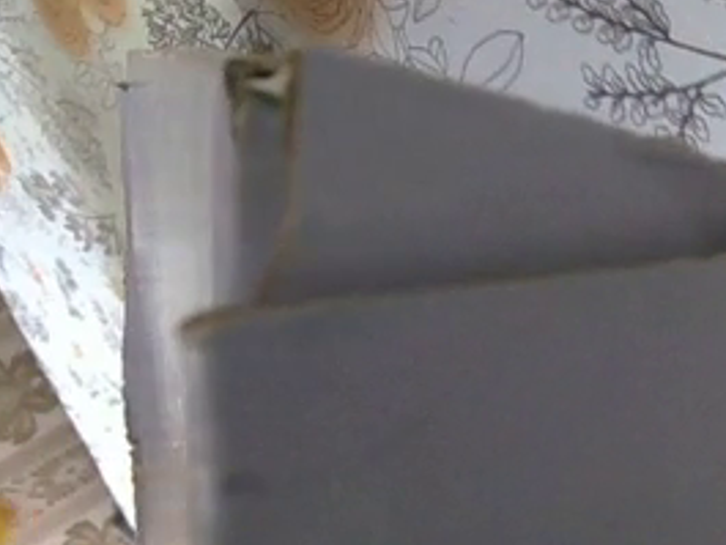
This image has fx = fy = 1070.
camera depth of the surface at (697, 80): 0.136m
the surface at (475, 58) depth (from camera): 0.170m
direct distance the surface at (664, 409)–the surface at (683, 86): 0.094m
